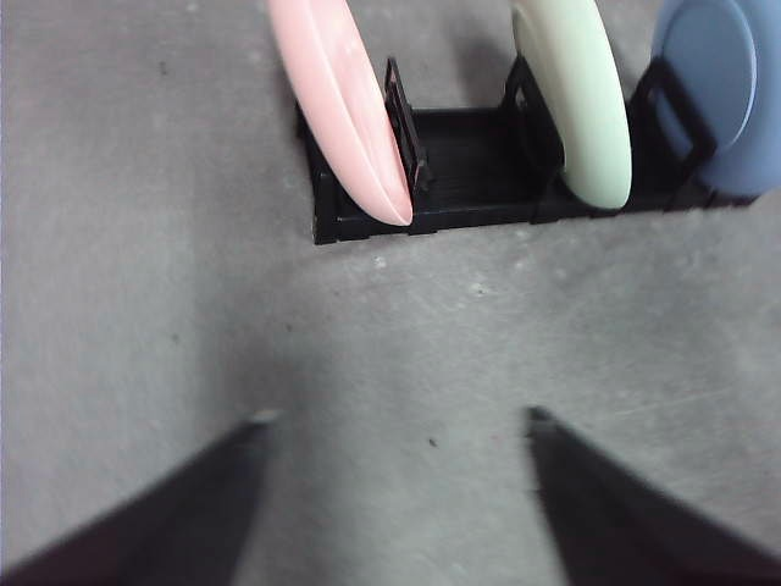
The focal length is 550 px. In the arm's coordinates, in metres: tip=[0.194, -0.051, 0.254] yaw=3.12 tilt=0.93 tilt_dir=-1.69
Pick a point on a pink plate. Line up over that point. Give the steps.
Pink plate: pixel (343, 105)
Going straight down, the gripper lands at: (348, 564)
Gap right in the image ≈ -0.020 m
Gap up in the image ≈ 0.186 m
Image right, in the arm's axes = (cos(yaw), sin(yaw)) = (cos(3.12), sin(3.12)) = (-1.000, 0.022)
Image up, in the arm's axes = (-sin(yaw), cos(yaw)) = (-0.022, -1.000)
Move = gap right · image right + gap up · image up = -0.020 · (-1.000, 0.022) + 0.186 · (-0.022, -1.000) = (0.016, -0.186) m
Target = tip + move = (0.194, -0.051) + (0.016, -0.186) = (0.210, -0.237) m
Length of the move = √(0.016² + (-0.186)²) = 0.187 m
Already lined up (within 0.02 m)? 0.187 ≥ 0.02, so no
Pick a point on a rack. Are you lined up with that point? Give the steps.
Rack: pixel (470, 165)
Going straight down, the gripper lands at: (348, 564)
Gap right in the image ≈ 0.087 m
Gap up in the image ≈ 0.302 m
Image right, in the arm's axes = (cos(yaw), sin(yaw)) = (cos(3.12), sin(3.12)) = (-1.000, 0.022)
Image up, in the arm's axes = (-sin(yaw), cos(yaw)) = (-0.022, -1.000)
Move = gap right · image right + gap up · image up = 0.087 · (-1.000, 0.022) + 0.302 · (-0.022, -1.000) = (-0.094, -0.300) m
Target = tip + move = (0.194, -0.051) + (-0.094, -0.300) = (0.100, -0.351) m
Length of the move = √((-0.094)² + (-0.300)²) = 0.314 m
Lined up (within 0.02 m)? 0.314 ≥ 0.02, so no
